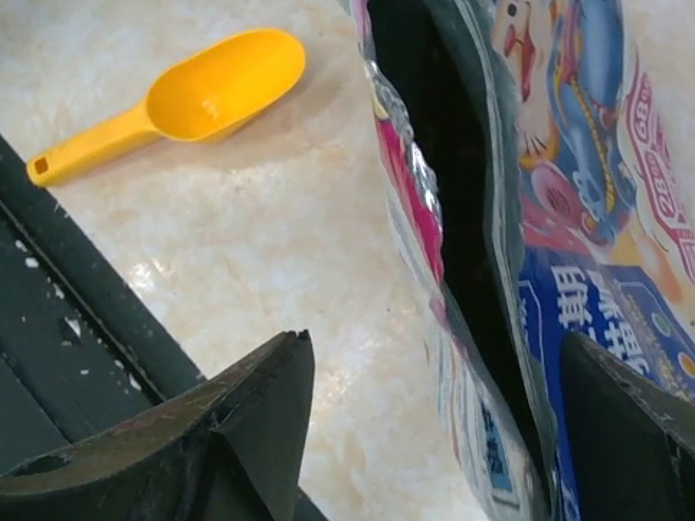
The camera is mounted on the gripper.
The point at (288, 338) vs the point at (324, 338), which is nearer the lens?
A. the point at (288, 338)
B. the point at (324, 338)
A
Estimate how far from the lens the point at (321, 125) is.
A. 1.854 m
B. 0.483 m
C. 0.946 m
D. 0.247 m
B
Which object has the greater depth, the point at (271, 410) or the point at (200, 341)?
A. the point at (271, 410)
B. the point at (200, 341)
B
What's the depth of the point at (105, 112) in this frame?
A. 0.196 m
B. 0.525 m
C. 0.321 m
B
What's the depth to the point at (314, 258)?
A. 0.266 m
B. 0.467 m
B
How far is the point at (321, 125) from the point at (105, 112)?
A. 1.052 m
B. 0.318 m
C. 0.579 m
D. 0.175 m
D
